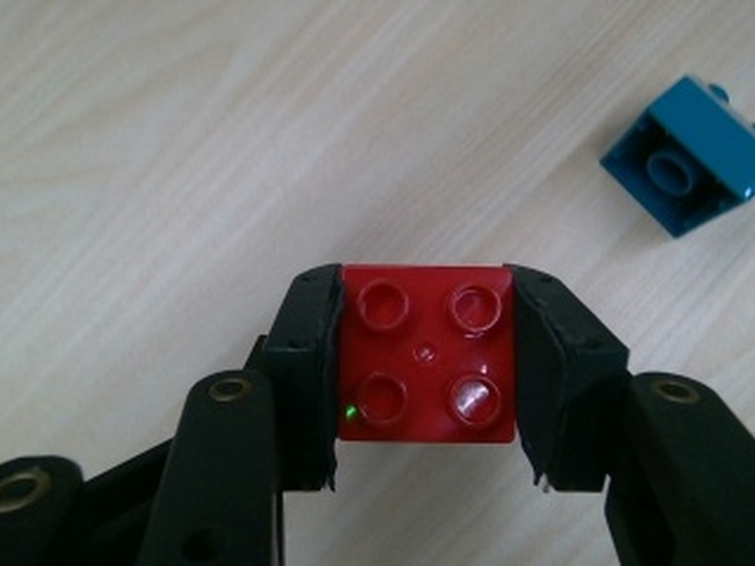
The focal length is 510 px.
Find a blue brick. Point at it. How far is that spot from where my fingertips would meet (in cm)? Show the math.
Where the fingertips would meet: pixel (423, 317), depth ≈ 11.4 cm
Blue brick: pixel (694, 159), depth ≈ 12.7 cm
Ahead = object depth - fingertip depth = 12.7 - 11.4 = 1.3 cm
Right of the fingertips ≈ 6.9 cm
Down from the fingertips ≈ -3.8 cm
Distance = √(ahead² + right² + down²) = √(1.3² + 6.9² + (-3.8)²) = 8.0 cm
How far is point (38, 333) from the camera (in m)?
0.153
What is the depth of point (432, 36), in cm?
16.3
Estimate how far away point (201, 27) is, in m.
0.169
